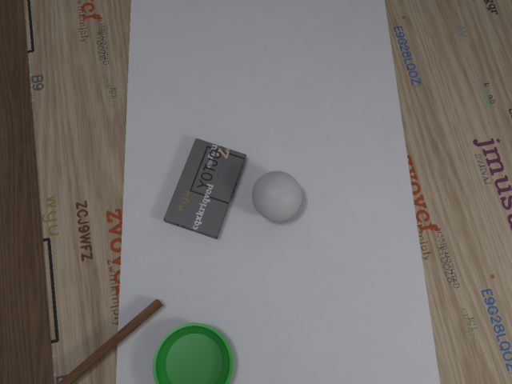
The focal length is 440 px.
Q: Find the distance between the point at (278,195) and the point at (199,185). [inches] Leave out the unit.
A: 3.9
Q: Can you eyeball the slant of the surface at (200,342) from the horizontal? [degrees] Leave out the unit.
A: 0
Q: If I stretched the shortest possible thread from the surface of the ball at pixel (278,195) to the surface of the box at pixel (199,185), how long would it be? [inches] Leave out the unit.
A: 0.9
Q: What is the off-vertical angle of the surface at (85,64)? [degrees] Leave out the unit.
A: 90
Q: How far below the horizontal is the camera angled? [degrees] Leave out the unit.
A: 74
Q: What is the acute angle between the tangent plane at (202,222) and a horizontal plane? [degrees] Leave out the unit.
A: 0
